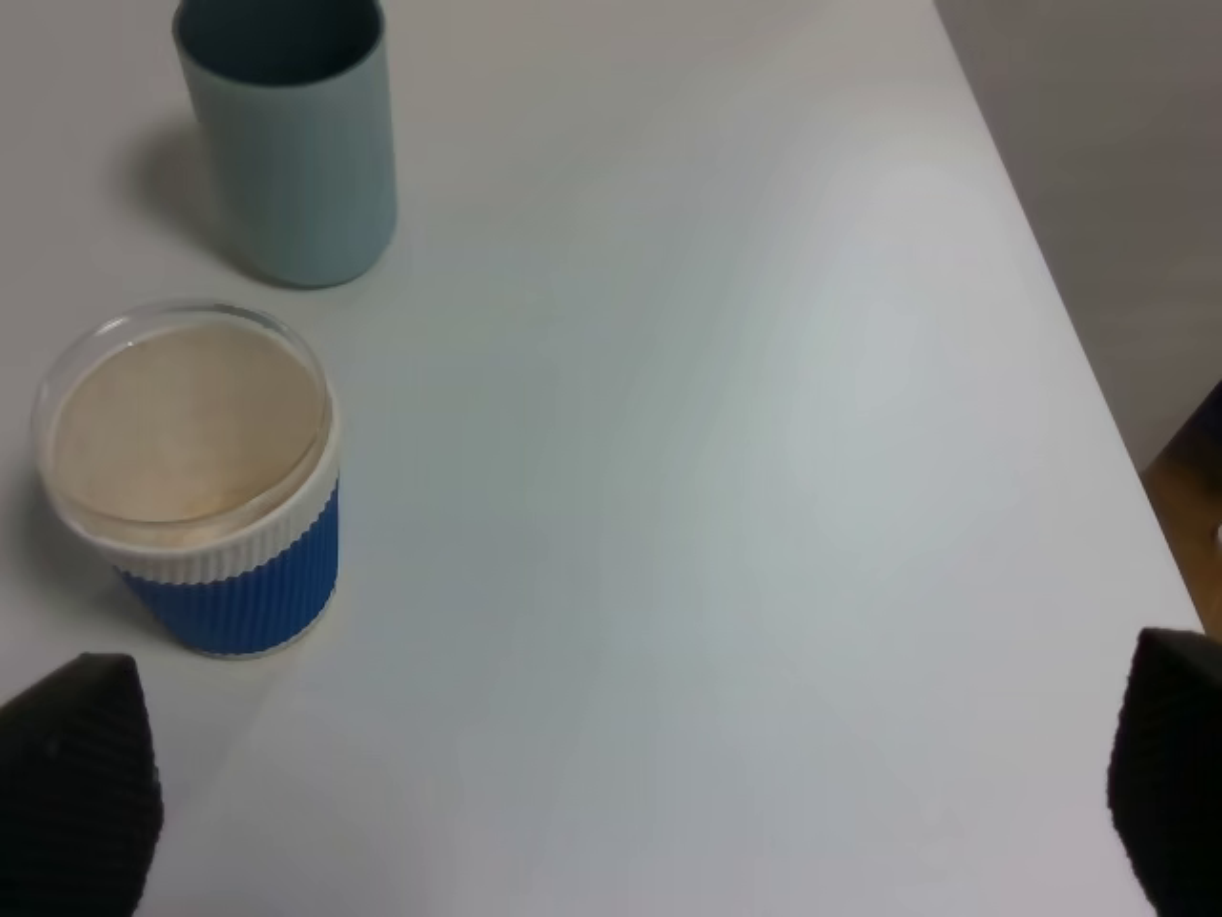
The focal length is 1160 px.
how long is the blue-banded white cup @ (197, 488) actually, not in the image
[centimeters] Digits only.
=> 10.0
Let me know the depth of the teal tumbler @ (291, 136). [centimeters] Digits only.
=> 38.1
